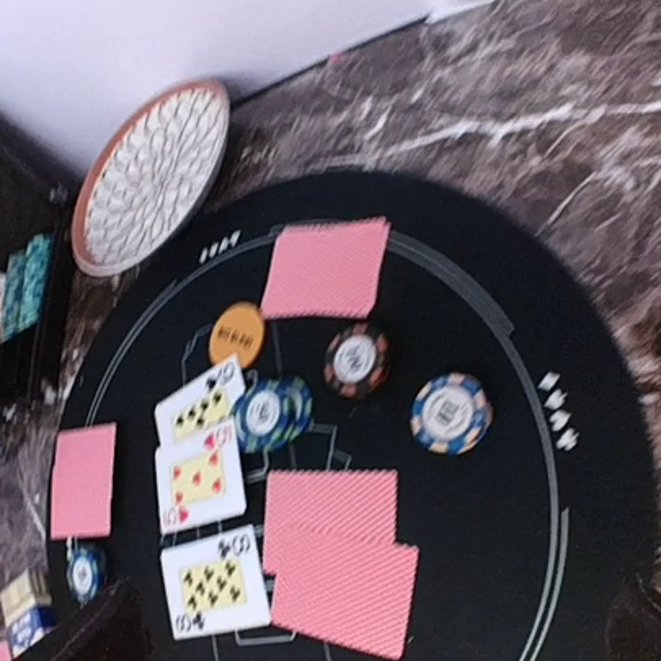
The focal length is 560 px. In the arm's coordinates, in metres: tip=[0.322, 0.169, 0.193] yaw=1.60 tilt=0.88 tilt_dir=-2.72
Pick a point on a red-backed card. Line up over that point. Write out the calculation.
Red-backed card: at (343, 586)
Where the gripper would land: (543, 562)
Gap right in the picture ≈ -0.112 m
Gap up in the picture ≈ -0.013 m
Picture right, in the arm's axes = (cos(yaw), sin(yaw)) = (cos(1.60), sin(1.60)) = (-0.029, 1.000)
Picture up, in the arm's axes = (-sin(yaw), cos(yaw)) = (-1.000, -0.029)
Move = gap right · picture right + gap up · picture up = -0.112 · (-0.029, 1.000) + (-0.013) · (-1.000, -0.029) = (0.016, -0.112) m
Goal = tip + move = (0.322, 0.169) + (0.016, -0.112) = (0.338, 0.057) m
Length of the move = √(0.016² + (-0.112)²) = 0.113 m
Lined up before moving (within 0.02 m)? 0.113 ≥ 0.02, so no
